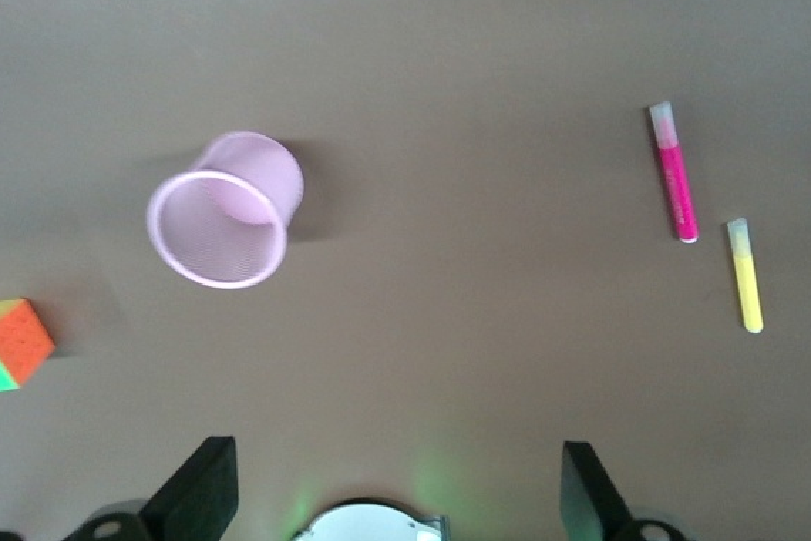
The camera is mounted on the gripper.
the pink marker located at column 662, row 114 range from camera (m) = 0.435
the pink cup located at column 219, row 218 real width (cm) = 8.6
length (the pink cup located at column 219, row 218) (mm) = 124
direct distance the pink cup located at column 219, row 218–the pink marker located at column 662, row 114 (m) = 0.366
